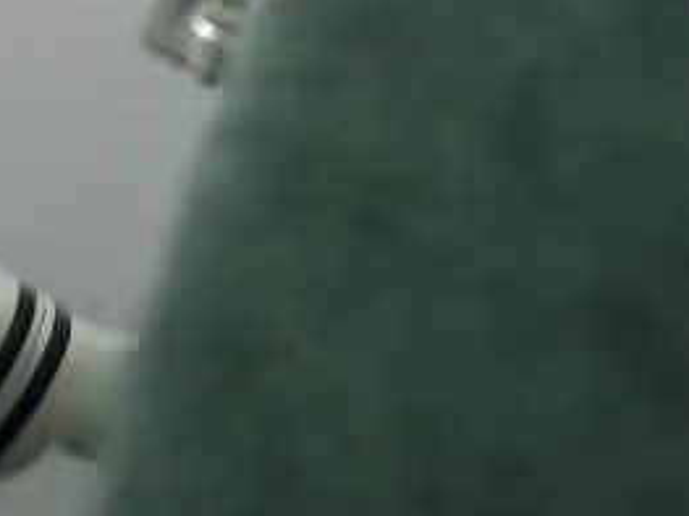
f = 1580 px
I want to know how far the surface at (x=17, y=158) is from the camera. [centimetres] 76.2 cm
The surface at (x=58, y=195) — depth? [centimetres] 76.3 cm
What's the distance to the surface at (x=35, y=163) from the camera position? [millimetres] 763 mm
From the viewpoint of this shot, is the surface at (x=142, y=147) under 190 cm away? yes
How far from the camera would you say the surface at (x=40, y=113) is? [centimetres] 76.5 cm
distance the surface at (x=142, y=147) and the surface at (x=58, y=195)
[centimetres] 4.5 cm
